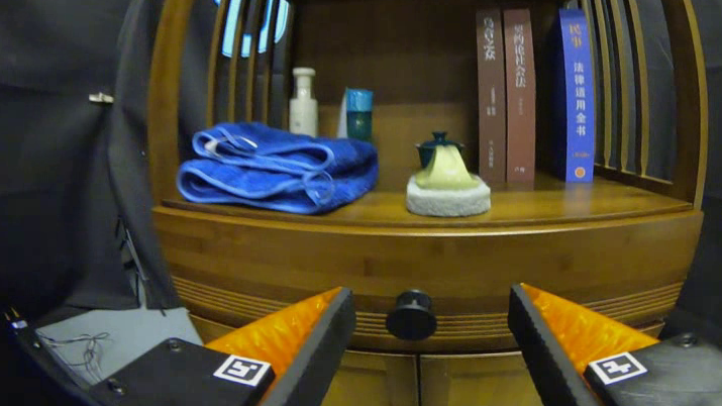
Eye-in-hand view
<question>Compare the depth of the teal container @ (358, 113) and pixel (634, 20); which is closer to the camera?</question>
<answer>Pixel (634, 20)</answer>
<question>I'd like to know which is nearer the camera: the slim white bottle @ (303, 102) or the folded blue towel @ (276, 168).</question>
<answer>The folded blue towel</answer>
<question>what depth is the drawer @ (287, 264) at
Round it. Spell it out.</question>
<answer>Twenty-seven centimetres</answer>
